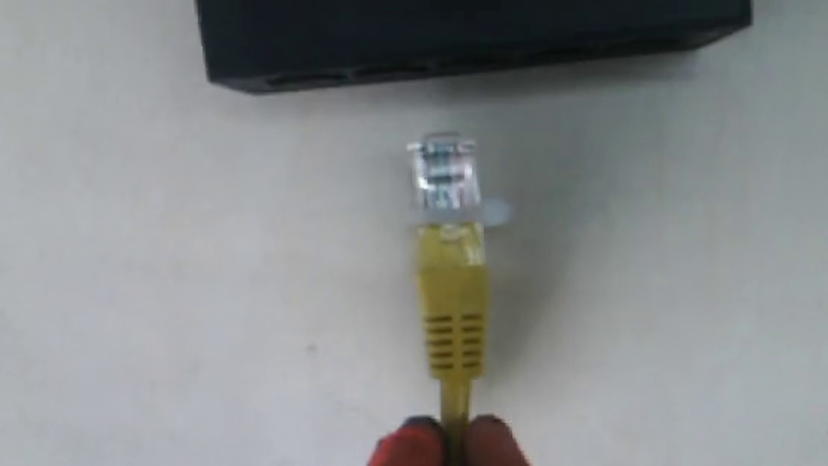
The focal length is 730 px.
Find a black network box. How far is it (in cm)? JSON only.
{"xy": [292, 18], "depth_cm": 11.0}
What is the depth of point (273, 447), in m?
0.139
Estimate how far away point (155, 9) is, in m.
0.125
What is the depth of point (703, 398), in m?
0.136
